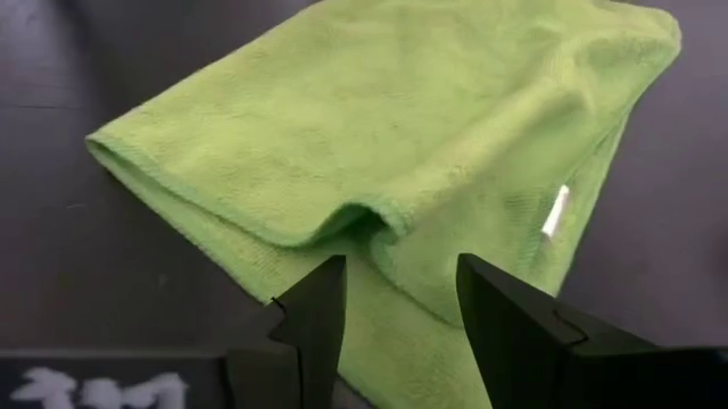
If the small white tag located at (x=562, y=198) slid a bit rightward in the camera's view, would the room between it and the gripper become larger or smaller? Larger
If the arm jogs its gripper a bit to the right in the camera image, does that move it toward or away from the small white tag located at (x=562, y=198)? Toward
